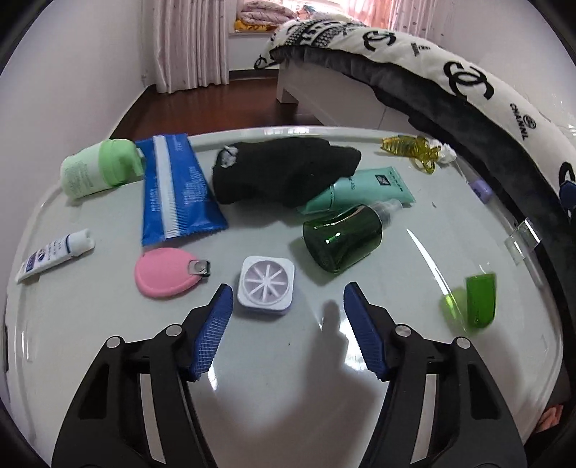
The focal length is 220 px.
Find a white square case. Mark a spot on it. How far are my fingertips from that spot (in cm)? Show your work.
Where the fingertips would meet: pixel (289, 291), depth ≈ 13.1 cm
White square case: pixel (266, 281), depth ≈ 11.9 cm
Forward = object depth − fingertip depth = 11.9 − 13.1 = -1.2 cm
Right of the fingertips ≈ -1.3 cm
Down from the fingertips ≈ -0.9 cm
Distance = √(forward² + right² + down²) = √((-1.2)² + (-1.3)² + (-0.9)²) = 2.0 cm
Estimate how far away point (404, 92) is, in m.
0.332
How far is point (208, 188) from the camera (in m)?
0.154
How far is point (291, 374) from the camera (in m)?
0.100
